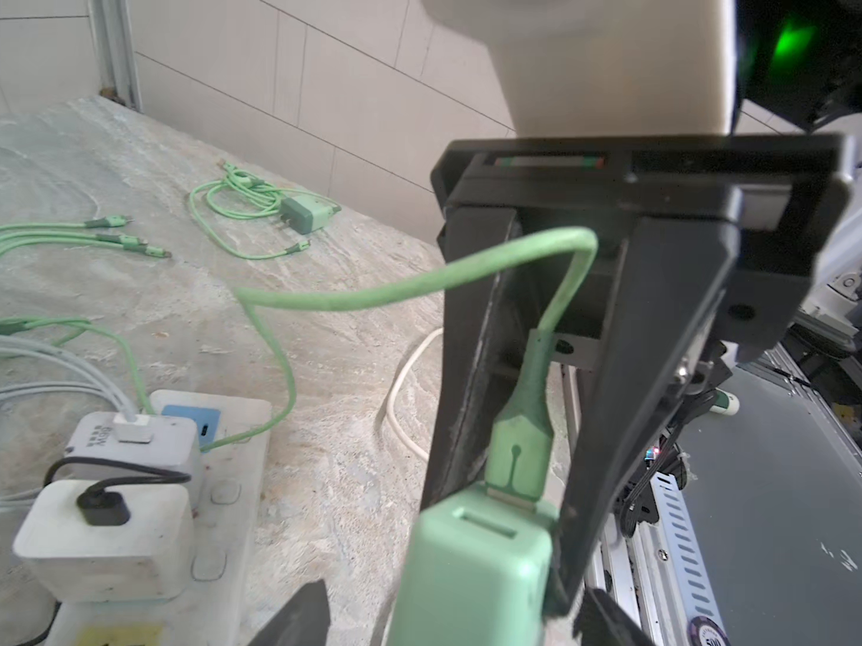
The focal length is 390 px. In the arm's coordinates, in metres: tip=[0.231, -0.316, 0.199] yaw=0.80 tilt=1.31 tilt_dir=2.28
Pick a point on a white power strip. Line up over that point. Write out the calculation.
White power strip: at (194, 621)
Spot straight below the gripper: (448, 603)
Error right in the picture: about -0.084 m
Error up in the picture: about 0.036 m (measured in the arm's xy plane; from this camera angle, the point appears below the landing spot)
Picture right, in the arm's axes = (cos(yaw), sin(yaw)) = (cos(0.80), sin(0.80)) = (0.697, 0.717)
Picture up, in the arm's axes = (-sin(yaw), cos(yaw)) = (-0.717, 0.697)
Move = error right * picture right + error up * picture up = -0.084 * (0.697, 0.717) + 0.036 * (-0.717, 0.697) = (-0.084, -0.035) m
New position = tip + move = (0.231, -0.316) + (-0.084, -0.035) = (0.147, -0.351) m
Length of the move = sqrt((-0.084)^2 + (-0.035)^2) = 0.091 m
Lined up to begin with (within 0.02 m)? 0.091 >= 0.02, so no
